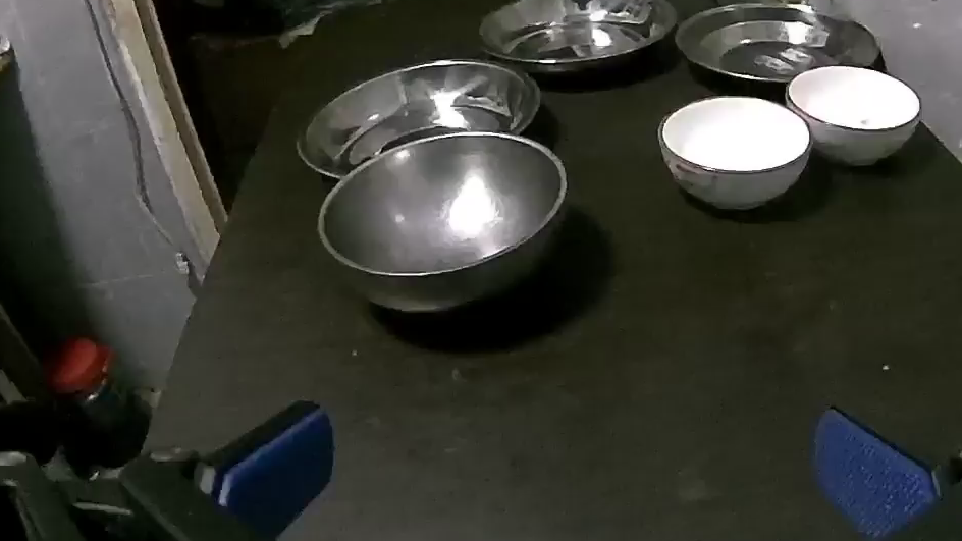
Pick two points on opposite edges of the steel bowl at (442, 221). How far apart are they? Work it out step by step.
Real size ≈ 12.5 cm
Edges: (333, 258), (566, 180)
Size in pixels = √((566 - 333)² + (258 - 180)²) = 246 px
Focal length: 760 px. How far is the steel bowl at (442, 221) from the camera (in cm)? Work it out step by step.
Distance from the camera = focal length · real size / size in pixels = 760 · 12.5 / 246 = 38.6 cm
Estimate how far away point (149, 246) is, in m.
1.206
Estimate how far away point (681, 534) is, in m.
0.270
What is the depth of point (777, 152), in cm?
42.7
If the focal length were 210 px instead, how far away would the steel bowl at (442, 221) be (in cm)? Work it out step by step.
Distance from the camera = focal length · real size / size in pixels = 210 · 12.5 / 246 = 10.7 cm
